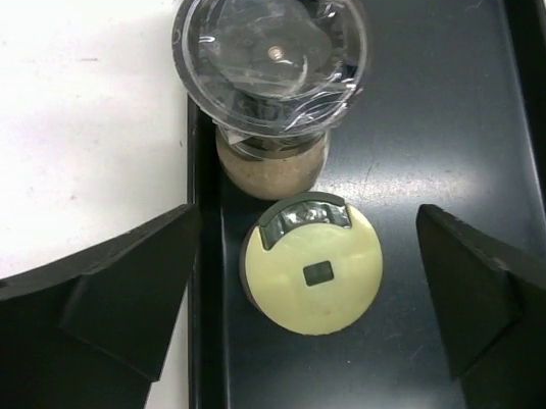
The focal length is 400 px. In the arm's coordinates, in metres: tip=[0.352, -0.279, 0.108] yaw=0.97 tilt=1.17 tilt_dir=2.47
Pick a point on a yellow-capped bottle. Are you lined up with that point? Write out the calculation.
Yellow-capped bottle: pixel (311, 275)
Where the gripper would land, going straight down: (306, 214)
Offset right in the picture ≈ 0.000 m
Offset up in the picture ≈ -0.022 m
Picture right, in the arm's axes = (cos(yaw), sin(yaw)) = (cos(0.97), sin(0.97)) = (0.565, 0.825)
Picture up, in the arm's axes = (-sin(yaw), cos(yaw)) = (-0.825, 0.565)
Move = offset right × picture right + offset up × picture up = 0.000 × (0.565, 0.825) + (-0.022) × (-0.825, 0.565) = (0.018, -0.012) m
Target = tip + move = (0.352, -0.279) + (0.018, -0.012) = (0.370, -0.291) m
Distance to move = √(0.018² + (-0.012)²) = 0.022 m
Lined up (within 0.02 m)? 0.022 ≥ 0.02, so no
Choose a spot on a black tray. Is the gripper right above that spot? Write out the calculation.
Black tray: pixel (450, 123)
Where the gripper would land, going straight down: (306, 214)
Offset right in the picture ≈ 0.109 m
Offset up in the picture ≈ 0.080 m
Picture right, in the arm's axes = (cos(yaw), sin(yaw)) = (cos(0.97), sin(0.97)) = (0.565, 0.825)
Picture up, in the arm's axes = (-sin(yaw), cos(yaw)) = (-0.825, 0.565)
Move = offset right × picture right + offset up × picture up = 0.109 × (0.565, 0.825) + 0.080 × (-0.825, 0.565) = (-0.004, 0.135) m
Target = tip + move = (0.352, -0.279) + (-0.004, 0.135) = (0.348, -0.144) m
Distance to move = √((-0.004)² + 0.135²) = 0.135 m
Lined up (within 0.02 m)? 0.135 ≥ 0.02, so no
